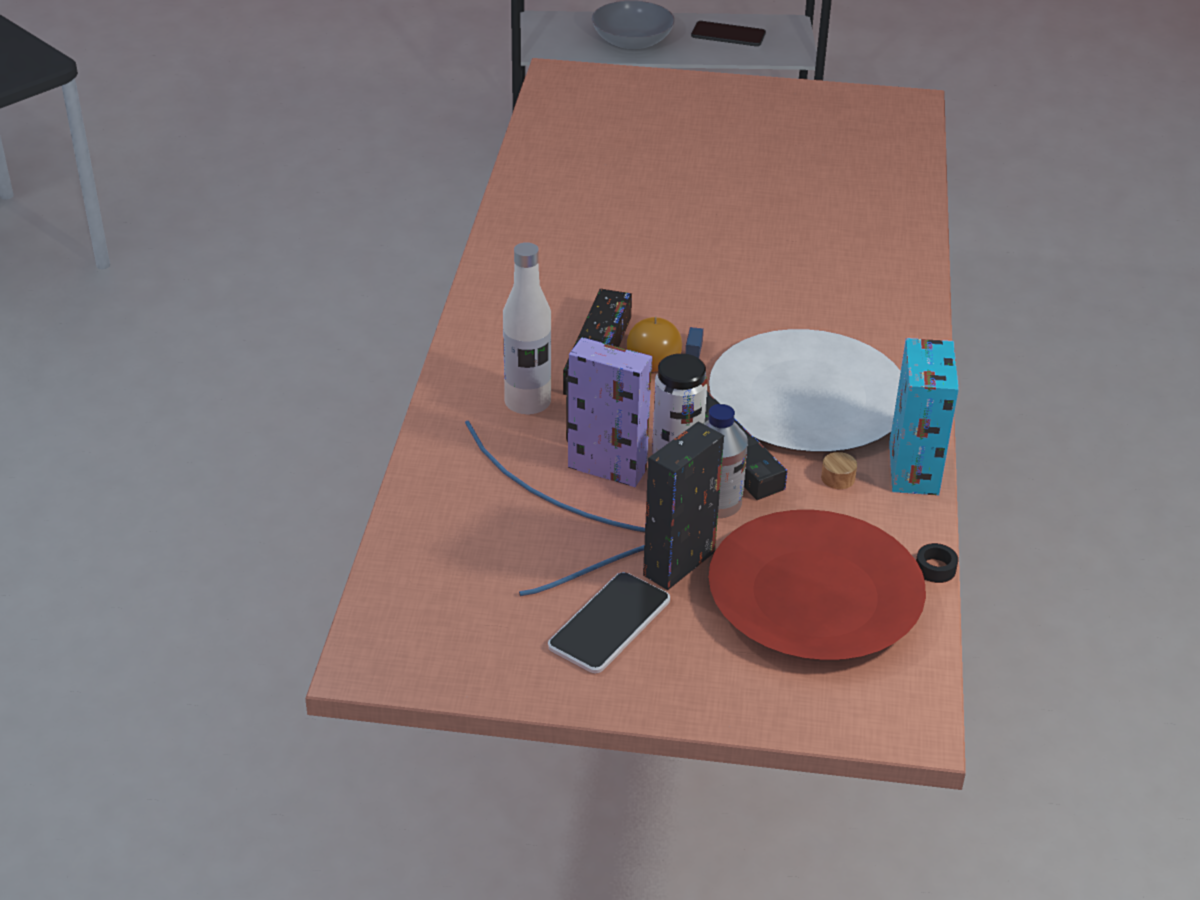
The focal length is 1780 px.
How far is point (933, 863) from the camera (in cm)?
256.8
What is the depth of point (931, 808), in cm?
264.5
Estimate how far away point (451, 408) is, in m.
2.285
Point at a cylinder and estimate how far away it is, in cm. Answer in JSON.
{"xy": [839, 470], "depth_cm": 216.1}
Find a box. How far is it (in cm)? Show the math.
Position in the image: (608, 411)
Edges: (568, 410), (648, 414)
Span in pixels = √((648 − 568)² + (414 − 410)²) = 80 px
Physical span ≈ 10.0 cm
Depth = focal length × physical span ÷ span in pixels = 1780 × 10.0 ÷ 80 = 222.5 cm
